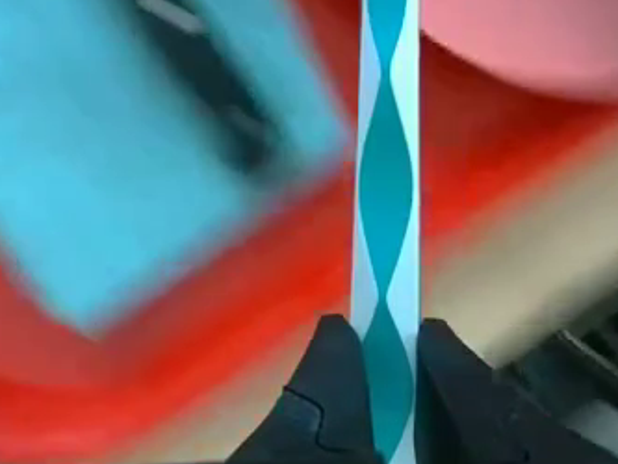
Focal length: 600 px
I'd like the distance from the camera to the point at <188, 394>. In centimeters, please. Maybe 20.8 centimeters.
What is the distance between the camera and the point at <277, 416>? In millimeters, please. The point at <277, 416> sits about 69 millimeters away.
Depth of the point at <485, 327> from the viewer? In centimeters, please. 25.5 centimeters.
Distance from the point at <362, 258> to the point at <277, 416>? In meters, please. Close to 0.036 meters.
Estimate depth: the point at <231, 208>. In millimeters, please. 211 millimeters, roughly.
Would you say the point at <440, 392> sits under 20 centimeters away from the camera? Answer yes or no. yes
